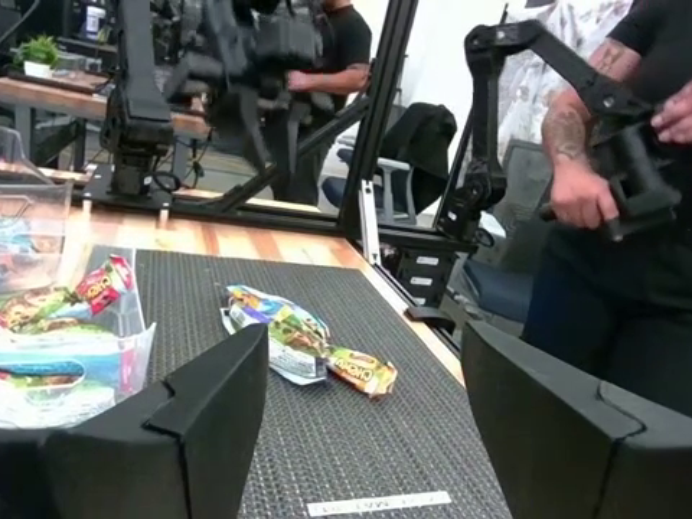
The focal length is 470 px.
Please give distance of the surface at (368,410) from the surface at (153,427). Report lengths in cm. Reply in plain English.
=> From the surface at (368,410) to the surface at (153,427) it is 35.6 cm.
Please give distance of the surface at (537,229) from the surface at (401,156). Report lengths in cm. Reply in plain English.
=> From the surface at (537,229) to the surface at (401,156) it is 87.7 cm.
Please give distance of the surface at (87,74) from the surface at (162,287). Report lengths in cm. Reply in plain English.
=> From the surface at (87,74) to the surface at (162,287) it is 218.7 cm.
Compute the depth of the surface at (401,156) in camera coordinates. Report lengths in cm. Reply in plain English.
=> The distance from the camera to the surface at (401,156) is 274.6 cm.
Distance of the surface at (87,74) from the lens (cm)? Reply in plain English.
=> The surface at (87,74) has a depth from the camera of 219.1 cm.
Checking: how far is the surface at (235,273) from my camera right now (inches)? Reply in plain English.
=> The z-distance from the camera to the surface at (235,273) is 23.0 in.
